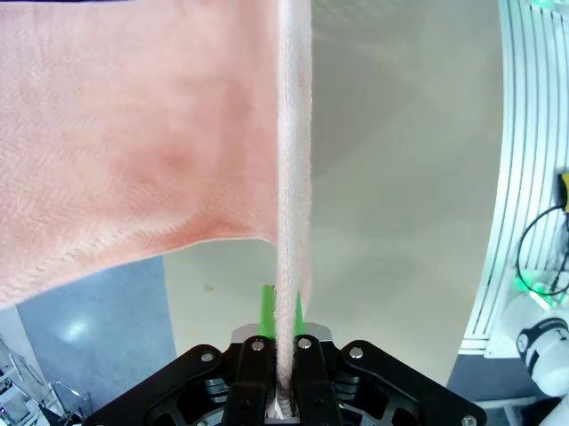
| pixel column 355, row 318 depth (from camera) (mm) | 552 |
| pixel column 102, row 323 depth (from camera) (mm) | 2005 |
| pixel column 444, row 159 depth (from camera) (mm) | 451 |
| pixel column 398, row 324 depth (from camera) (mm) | 535 |
